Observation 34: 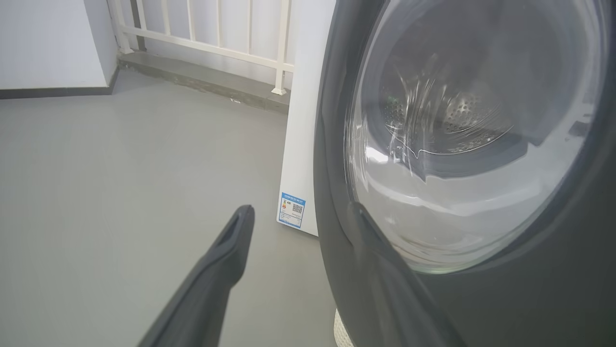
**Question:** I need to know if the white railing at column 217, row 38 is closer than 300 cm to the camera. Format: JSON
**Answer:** {"answer": true}

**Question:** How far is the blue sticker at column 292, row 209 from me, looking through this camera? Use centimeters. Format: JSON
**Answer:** {"answer_cm": 61.1}

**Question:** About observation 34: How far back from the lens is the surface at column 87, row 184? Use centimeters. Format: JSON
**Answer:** {"answer_cm": 67.2}

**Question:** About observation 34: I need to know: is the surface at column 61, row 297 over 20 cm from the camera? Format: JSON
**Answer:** {"answer": true}

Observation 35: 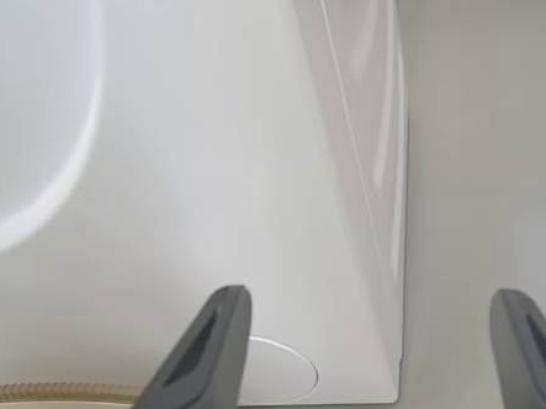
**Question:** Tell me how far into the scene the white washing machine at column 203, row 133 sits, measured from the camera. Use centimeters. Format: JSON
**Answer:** {"answer_cm": 28.6}

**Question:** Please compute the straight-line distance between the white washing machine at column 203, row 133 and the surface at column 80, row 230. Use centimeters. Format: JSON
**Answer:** {"answer_cm": 10.9}

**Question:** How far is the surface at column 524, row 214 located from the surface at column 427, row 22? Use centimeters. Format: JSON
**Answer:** {"answer_cm": 40.8}

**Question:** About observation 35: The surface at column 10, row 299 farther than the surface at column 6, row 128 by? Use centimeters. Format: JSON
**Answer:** {"answer_cm": 8.6}

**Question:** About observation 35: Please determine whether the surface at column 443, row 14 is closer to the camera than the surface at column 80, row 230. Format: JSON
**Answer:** {"answer": false}

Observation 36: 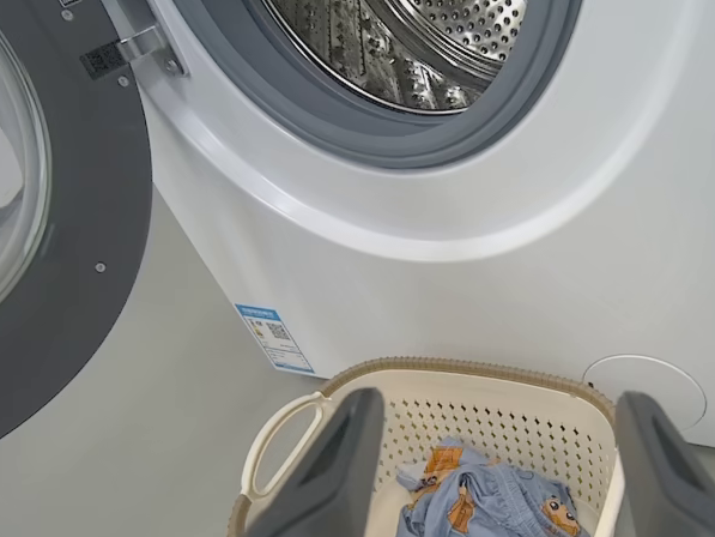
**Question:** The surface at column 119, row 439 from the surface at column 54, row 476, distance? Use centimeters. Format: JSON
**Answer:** {"answer_cm": 8.2}

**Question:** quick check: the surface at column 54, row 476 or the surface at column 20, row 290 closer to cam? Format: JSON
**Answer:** {"answer": "surface at column 20, row 290"}

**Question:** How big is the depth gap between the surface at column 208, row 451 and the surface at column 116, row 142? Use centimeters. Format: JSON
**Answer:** {"answer_cm": 21.3}

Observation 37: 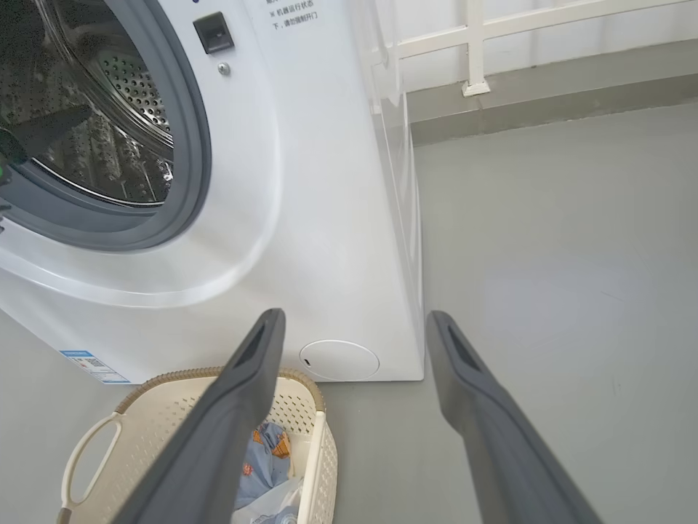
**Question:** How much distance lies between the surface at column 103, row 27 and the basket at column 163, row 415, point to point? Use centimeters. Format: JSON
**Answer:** {"answer_cm": 57.2}

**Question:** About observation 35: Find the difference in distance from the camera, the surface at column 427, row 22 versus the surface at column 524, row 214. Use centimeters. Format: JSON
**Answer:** {"answer_cm": 30.0}

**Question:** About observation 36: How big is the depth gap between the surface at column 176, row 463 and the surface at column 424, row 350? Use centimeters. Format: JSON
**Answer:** {"answer_cm": 13.8}

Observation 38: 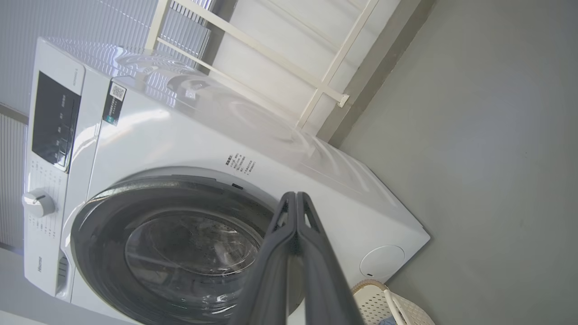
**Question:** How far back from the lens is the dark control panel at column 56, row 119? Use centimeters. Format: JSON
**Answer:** {"answer_cm": 35.0}

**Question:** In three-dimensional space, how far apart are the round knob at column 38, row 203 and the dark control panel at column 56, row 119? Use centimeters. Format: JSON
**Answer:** {"answer_cm": 17.1}

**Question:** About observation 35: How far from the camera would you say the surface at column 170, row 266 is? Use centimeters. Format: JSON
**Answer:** {"answer_cm": 36.4}

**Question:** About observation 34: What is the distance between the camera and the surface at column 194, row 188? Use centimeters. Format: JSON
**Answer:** {"answer_cm": 73.2}

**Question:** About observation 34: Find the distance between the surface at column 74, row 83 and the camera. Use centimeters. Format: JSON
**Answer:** {"answer_cm": 109.9}

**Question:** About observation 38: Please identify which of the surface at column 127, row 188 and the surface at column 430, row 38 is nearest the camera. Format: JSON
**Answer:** {"answer": "surface at column 127, row 188"}

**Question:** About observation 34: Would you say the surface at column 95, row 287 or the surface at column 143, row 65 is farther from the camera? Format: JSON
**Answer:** {"answer": "surface at column 143, row 65"}

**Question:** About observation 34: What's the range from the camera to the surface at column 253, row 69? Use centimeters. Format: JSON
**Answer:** {"answer_cm": 139.7}

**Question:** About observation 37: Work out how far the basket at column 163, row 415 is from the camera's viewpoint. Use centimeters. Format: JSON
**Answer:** {"answer_cm": 46.5}

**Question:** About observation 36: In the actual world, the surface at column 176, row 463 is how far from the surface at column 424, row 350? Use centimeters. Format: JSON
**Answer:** {"answer_cm": 33.7}

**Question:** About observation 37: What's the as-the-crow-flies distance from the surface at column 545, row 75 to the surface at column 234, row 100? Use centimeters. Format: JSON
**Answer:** {"answer_cm": 103.5}

